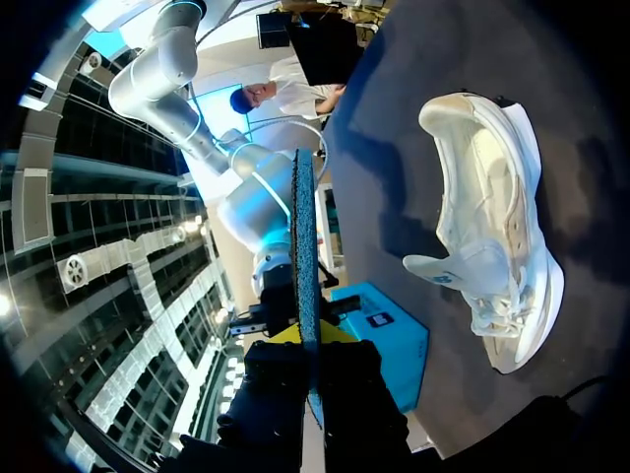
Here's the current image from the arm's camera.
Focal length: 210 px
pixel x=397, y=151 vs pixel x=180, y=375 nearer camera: pixel x=397, y=151
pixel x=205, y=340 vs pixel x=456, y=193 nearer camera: pixel x=456, y=193
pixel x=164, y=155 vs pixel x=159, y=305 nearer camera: pixel x=159, y=305
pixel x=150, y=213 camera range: 13.0 ft
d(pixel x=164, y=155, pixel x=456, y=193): 21.4 ft
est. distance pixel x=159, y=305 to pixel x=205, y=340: 7.0 ft
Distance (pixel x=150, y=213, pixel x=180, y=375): 13.1 ft
